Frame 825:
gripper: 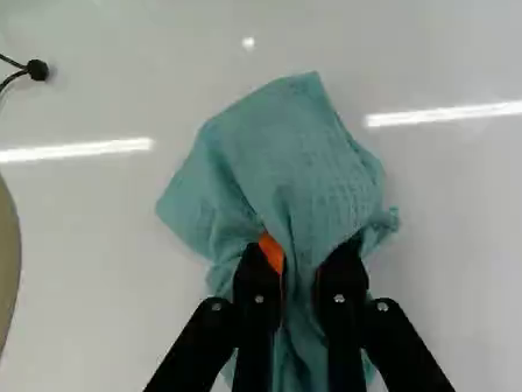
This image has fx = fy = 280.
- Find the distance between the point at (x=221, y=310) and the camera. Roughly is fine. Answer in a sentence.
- The point at (x=221, y=310) appears at a camera distance of 5 in.
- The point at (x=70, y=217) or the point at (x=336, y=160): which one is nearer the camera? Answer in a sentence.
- Of the point at (x=70, y=217) and the point at (x=336, y=160), the lower depth value goes to the point at (x=336, y=160).
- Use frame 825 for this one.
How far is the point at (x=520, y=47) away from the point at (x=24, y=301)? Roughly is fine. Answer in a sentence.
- The 3D distance between the point at (x=520, y=47) and the point at (x=24, y=301) comes to 19 in.
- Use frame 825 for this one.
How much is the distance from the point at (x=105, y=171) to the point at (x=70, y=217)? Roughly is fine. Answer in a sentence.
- The Euclidean distance from the point at (x=105, y=171) to the point at (x=70, y=217) measures 2 in.
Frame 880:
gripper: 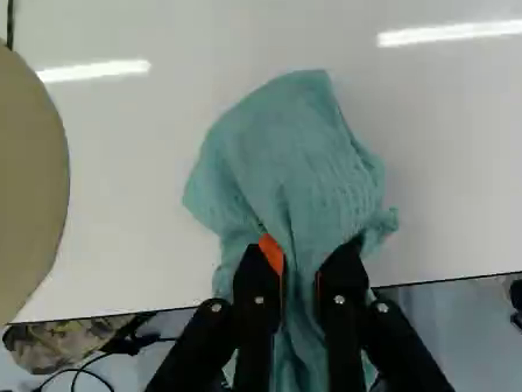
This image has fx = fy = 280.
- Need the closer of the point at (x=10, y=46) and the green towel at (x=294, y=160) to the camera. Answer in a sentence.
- Of the point at (x=10, y=46) and the green towel at (x=294, y=160), nearest the camera position is the green towel at (x=294, y=160).
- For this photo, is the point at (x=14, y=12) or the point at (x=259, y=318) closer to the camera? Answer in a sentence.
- Looking at the point at (x=14, y=12) and the point at (x=259, y=318), the camera sits closer to the point at (x=259, y=318).
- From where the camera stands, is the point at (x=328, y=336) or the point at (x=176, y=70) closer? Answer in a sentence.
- The nearer to the camera, of the point at (x=328, y=336) and the point at (x=176, y=70), is the point at (x=328, y=336).
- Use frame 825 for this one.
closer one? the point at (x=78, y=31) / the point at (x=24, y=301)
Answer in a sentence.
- The nearer to the camera, of the point at (x=78, y=31) and the point at (x=24, y=301), is the point at (x=24, y=301).
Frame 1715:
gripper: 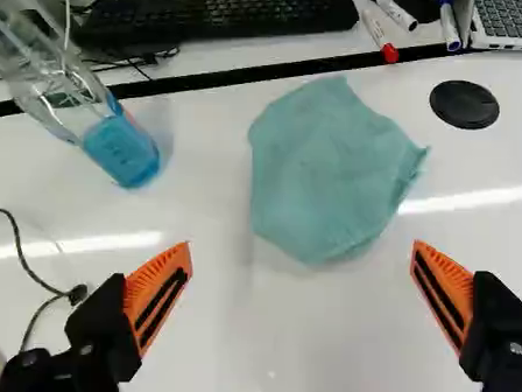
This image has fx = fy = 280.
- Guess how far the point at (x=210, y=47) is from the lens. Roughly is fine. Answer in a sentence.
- The estimated depth of the point at (x=210, y=47) from the camera is 18 in.
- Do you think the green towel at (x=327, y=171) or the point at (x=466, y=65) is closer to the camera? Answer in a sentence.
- Between the green towel at (x=327, y=171) and the point at (x=466, y=65), the one more in the foreground is the green towel at (x=327, y=171).
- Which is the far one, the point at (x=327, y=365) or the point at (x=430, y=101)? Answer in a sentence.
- Between the point at (x=327, y=365) and the point at (x=430, y=101), the more distant from the lens is the point at (x=430, y=101).
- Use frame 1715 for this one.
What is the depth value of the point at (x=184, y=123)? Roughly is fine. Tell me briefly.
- The point at (x=184, y=123) sits 16 in from the camera.
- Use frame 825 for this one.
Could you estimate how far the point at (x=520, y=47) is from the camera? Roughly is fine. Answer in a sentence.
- The point at (x=520, y=47) lies at roughly 9 in from the camera.
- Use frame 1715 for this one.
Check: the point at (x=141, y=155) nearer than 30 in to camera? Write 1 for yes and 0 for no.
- 1
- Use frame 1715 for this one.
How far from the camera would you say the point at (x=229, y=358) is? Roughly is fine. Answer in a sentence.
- The picture puts the point at (x=229, y=358) at a depth of 10 in.
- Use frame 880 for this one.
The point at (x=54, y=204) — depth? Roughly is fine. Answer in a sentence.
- The distance from the camera to the point at (x=54, y=204) is 11 in.
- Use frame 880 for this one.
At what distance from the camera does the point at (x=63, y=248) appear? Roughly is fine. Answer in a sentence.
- The z-distance from the camera to the point at (x=63, y=248) is 11 in.
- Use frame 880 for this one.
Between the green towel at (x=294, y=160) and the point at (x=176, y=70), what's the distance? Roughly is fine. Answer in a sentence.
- The straight-line distance between the green towel at (x=294, y=160) and the point at (x=176, y=70) is 7 in.
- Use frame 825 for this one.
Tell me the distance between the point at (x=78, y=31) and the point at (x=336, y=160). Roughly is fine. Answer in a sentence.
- From the point at (x=78, y=31) to the point at (x=336, y=160) it is 12 in.
